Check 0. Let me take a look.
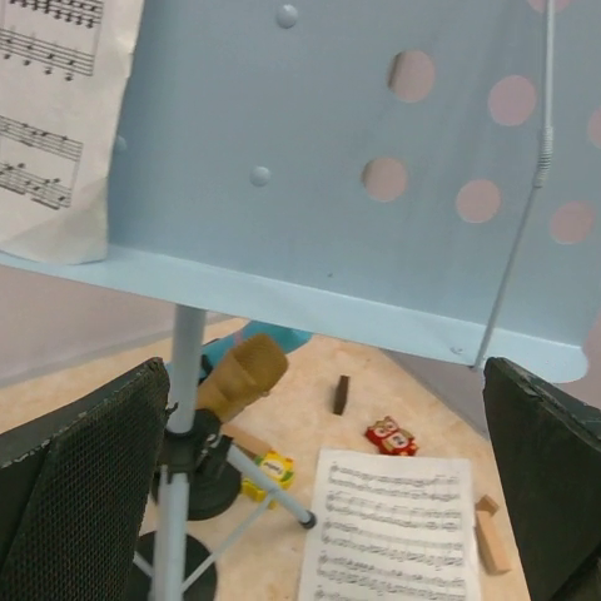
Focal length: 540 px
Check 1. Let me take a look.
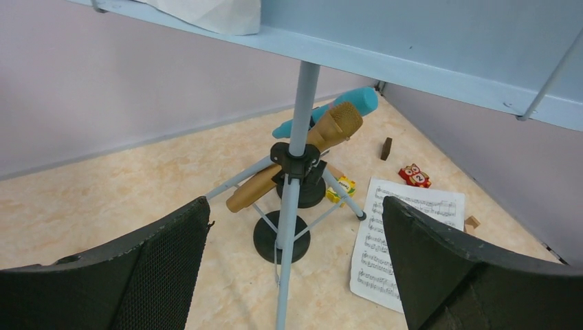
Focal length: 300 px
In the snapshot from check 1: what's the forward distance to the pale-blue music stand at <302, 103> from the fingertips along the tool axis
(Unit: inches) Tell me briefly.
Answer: 6.4 inches ahead.
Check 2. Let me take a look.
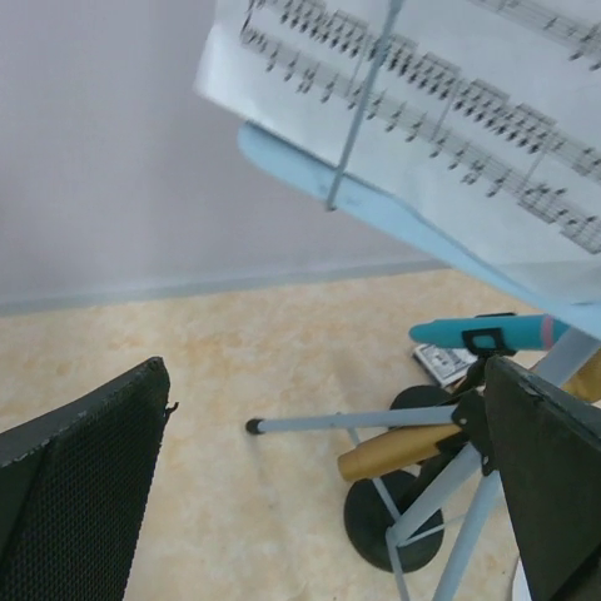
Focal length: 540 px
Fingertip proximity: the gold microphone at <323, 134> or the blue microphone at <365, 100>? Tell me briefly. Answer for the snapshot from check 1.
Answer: Closest is the gold microphone.
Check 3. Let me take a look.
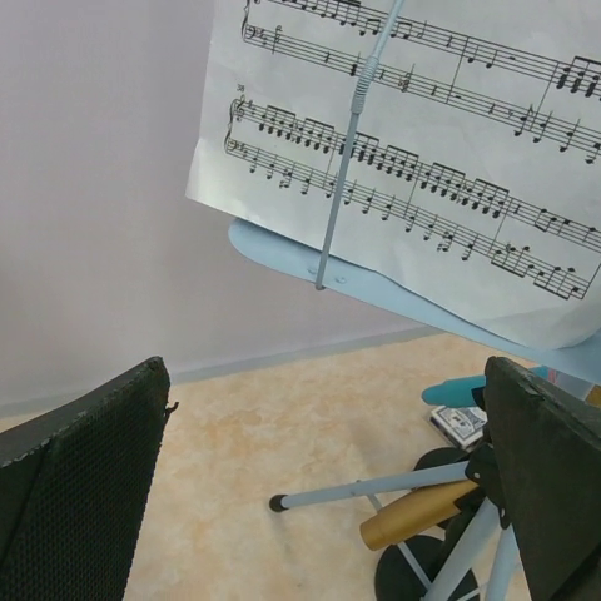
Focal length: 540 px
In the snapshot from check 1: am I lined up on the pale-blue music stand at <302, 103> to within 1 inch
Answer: no
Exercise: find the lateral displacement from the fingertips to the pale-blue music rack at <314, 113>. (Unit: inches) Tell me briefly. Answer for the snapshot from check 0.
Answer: 0.2 inches to the left, more or less.
